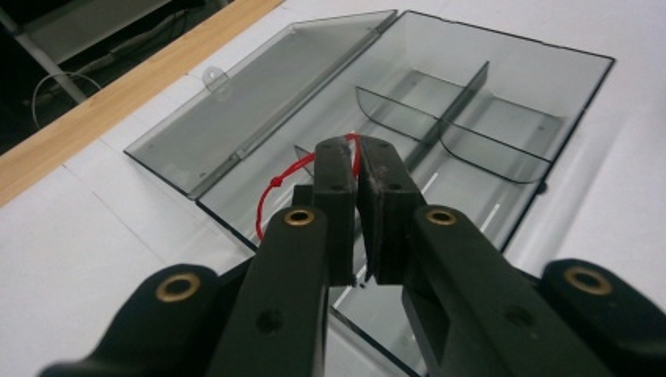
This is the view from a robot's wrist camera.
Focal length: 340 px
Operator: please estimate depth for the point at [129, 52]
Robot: Roughly 170.5 cm from the viewpoint.
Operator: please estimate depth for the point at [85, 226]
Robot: Roughly 21.8 cm from the viewpoint.
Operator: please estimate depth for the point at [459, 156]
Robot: Roughly 20.2 cm from the viewpoint.
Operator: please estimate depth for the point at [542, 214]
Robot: Roughly 17.6 cm from the viewpoint.
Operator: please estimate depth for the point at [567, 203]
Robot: Roughly 17.7 cm from the viewpoint.
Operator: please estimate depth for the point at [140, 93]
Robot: Roughly 32.8 cm from the viewpoint.
